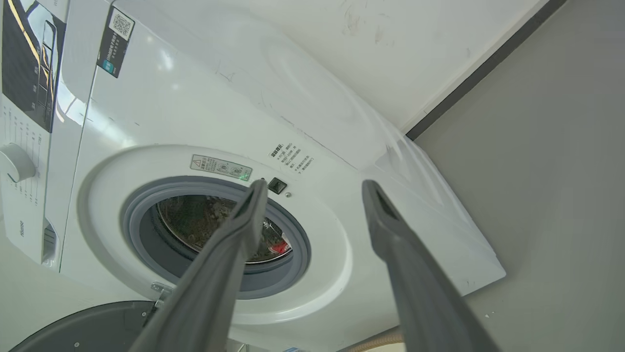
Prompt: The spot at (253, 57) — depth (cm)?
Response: 34.0 cm.

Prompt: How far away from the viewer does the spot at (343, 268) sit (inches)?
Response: 17.9 in.

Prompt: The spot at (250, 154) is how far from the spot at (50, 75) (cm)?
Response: 23.8 cm.

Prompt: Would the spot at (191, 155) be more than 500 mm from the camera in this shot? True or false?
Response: False.

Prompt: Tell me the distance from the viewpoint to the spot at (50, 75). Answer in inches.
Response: 9.9 in.

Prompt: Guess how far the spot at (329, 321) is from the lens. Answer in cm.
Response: 55.1 cm.

